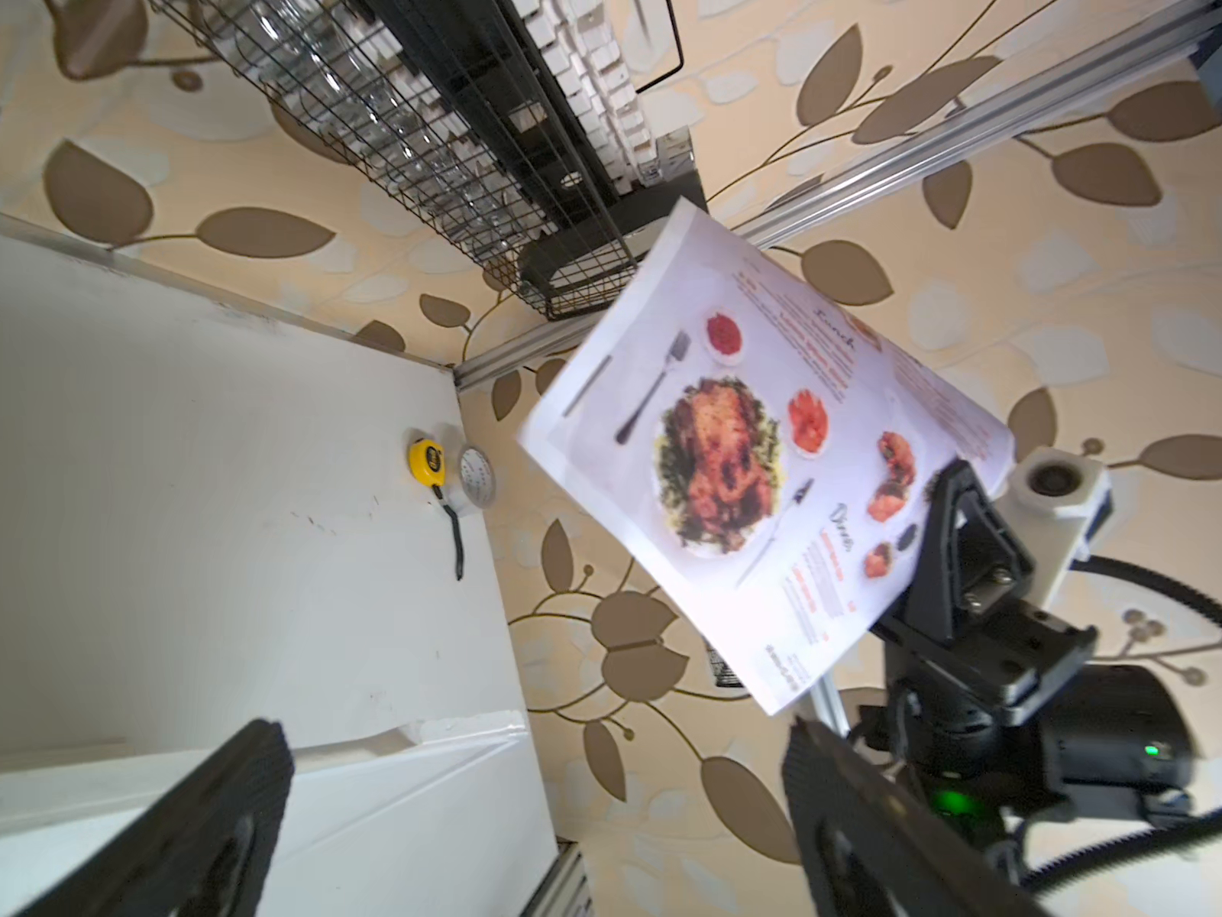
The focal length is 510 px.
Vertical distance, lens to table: 45 centimeters
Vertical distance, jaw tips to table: 39 centimeters
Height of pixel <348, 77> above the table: 35 centimeters
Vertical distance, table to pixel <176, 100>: 16 centimeters
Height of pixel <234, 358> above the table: 0 centimeters
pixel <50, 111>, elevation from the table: 10 centimeters
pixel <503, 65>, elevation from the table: 39 centimeters
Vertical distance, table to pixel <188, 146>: 13 centimeters
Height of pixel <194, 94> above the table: 17 centimeters
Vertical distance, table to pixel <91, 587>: 0 centimeters
